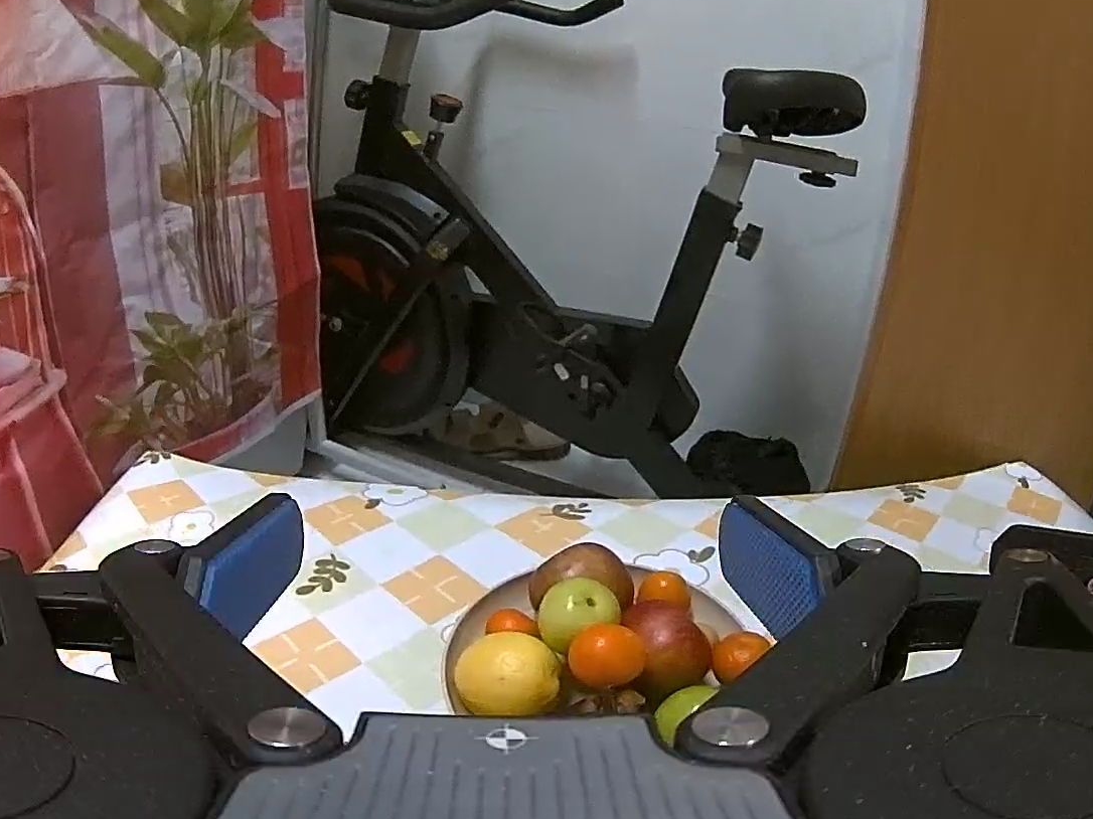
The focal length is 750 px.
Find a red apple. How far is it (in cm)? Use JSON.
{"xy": [675, 648], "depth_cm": 38.5}
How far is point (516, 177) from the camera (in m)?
1.45
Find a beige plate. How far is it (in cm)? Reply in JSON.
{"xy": [513, 594], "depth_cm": 47.2}
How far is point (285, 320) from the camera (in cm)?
119.1
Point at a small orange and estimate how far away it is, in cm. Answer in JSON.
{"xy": [609, 652], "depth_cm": 35.4}
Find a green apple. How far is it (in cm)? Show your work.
Location: (581, 603)
Edge pixels: (539, 630), (610, 589)
Apparent size = sqrt((610 - 539)^2 + (630 - 589)^2) = 82 px
Real size ≈ 4.5 cm
Distance = focal length * real size / apparent size = 750 * 4.5 / 82 = 41.2 cm
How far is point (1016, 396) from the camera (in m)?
0.62
